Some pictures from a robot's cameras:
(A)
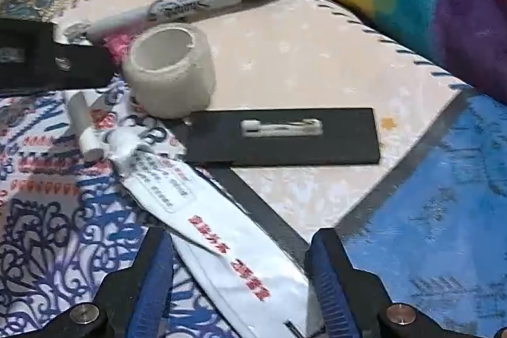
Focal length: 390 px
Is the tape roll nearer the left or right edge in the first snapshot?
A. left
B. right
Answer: A
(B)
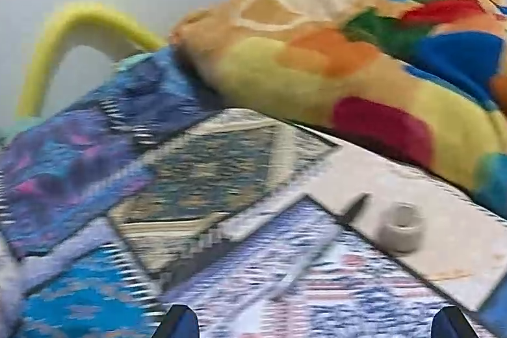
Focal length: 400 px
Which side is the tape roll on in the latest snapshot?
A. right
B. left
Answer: A
